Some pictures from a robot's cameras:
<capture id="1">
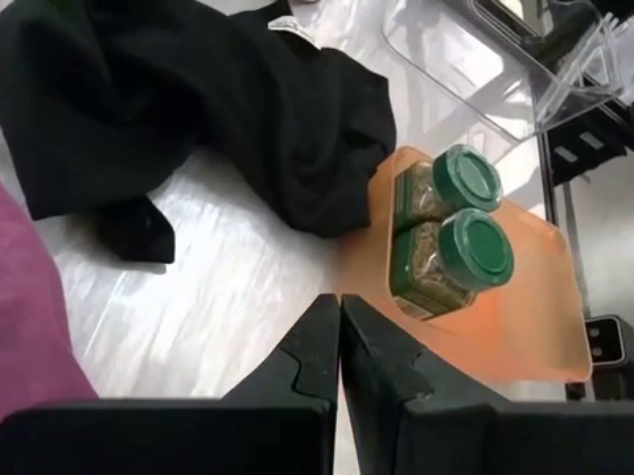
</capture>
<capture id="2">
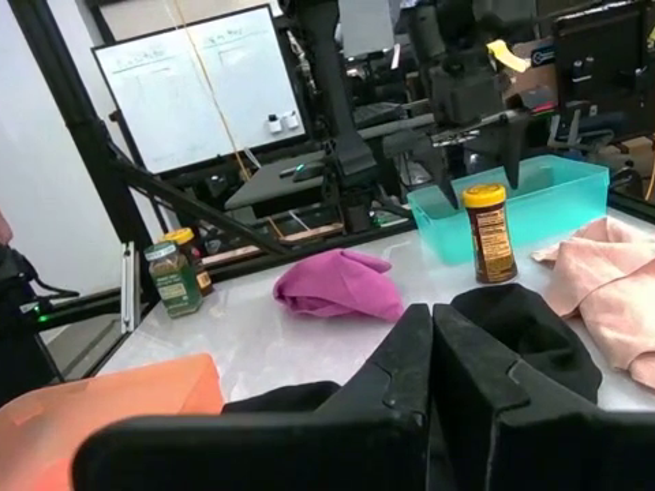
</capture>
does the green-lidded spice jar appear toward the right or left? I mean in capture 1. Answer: right
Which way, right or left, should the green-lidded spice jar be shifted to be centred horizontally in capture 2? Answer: right
